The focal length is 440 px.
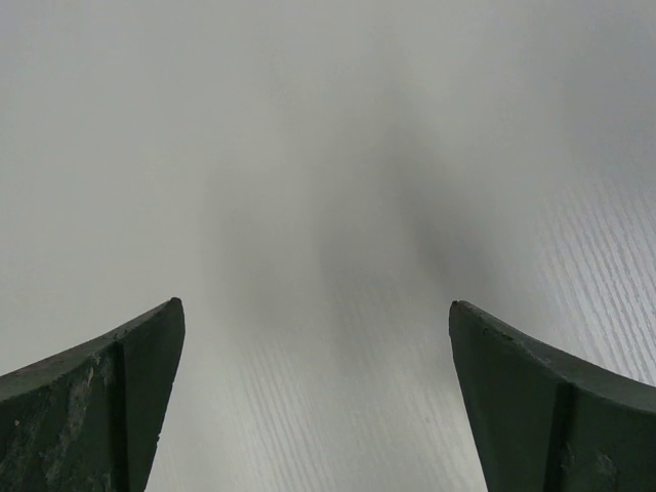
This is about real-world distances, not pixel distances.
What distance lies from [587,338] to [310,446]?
145 millimetres

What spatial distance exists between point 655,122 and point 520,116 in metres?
0.053

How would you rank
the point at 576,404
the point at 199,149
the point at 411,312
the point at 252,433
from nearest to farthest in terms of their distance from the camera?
the point at 576,404 < the point at 411,312 < the point at 252,433 < the point at 199,149

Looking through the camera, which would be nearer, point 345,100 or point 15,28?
point 345,100

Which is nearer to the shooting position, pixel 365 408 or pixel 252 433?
pixel 365 408

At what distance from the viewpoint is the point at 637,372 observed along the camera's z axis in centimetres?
18.0

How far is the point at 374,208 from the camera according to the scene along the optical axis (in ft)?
0.746

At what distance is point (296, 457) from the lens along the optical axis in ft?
0.772

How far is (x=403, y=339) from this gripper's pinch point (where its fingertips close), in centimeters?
8.4

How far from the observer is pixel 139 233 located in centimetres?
28.6

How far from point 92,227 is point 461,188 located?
244 millimetres

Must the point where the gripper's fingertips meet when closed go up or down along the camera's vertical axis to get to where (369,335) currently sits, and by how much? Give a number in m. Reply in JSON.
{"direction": "down", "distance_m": 0.024}

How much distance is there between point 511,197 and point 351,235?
0.080 metres

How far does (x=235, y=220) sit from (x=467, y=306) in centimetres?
16.0

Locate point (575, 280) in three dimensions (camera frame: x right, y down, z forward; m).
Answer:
(0.107, 0.015, 0.191)

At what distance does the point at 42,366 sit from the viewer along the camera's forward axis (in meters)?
0.091

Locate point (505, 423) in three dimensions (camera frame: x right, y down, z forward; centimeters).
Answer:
(4.2, 4.2, 10.4)

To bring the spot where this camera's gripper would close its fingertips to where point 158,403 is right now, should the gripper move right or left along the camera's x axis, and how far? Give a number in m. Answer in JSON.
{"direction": "left", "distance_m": 0.044}

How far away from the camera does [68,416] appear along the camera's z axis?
81 millimetres

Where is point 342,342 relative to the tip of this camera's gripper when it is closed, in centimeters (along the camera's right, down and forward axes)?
(1.2, 2.9, 8.1)

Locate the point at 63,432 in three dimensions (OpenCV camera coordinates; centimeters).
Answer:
(-4.8, 3.4, 7.9)

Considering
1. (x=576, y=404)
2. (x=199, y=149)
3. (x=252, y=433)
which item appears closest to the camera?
(x=576, y=404)

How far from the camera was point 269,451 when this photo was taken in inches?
9.52

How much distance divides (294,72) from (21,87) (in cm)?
23.9

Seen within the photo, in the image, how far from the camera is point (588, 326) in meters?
0.188

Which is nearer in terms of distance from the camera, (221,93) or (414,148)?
(414,148)

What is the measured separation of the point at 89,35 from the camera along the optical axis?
12.41 inches
